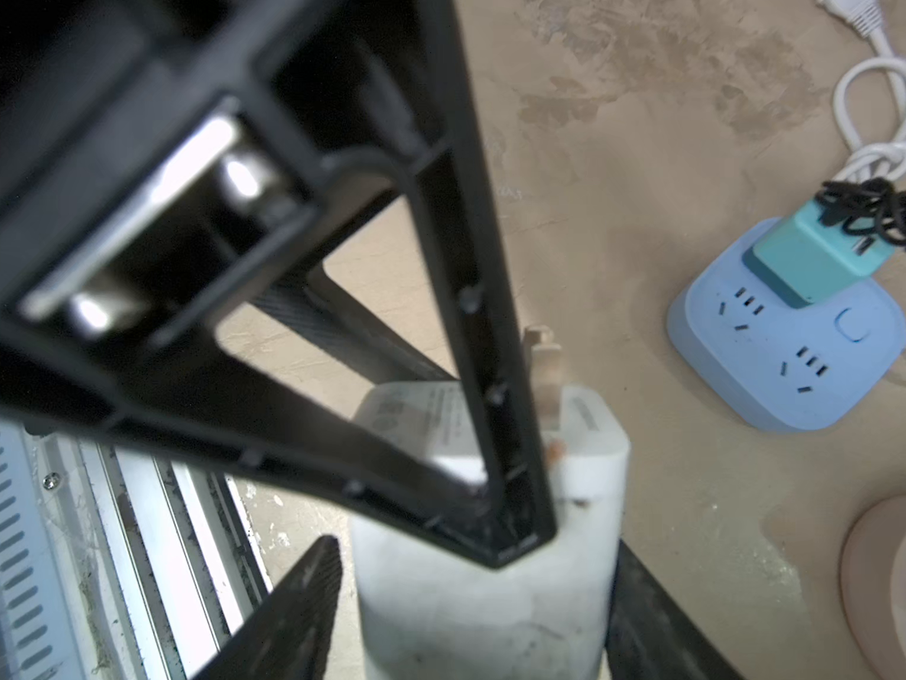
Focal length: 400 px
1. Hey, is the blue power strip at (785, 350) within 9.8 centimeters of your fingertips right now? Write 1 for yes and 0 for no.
0
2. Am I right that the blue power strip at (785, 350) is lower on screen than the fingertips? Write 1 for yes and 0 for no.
0
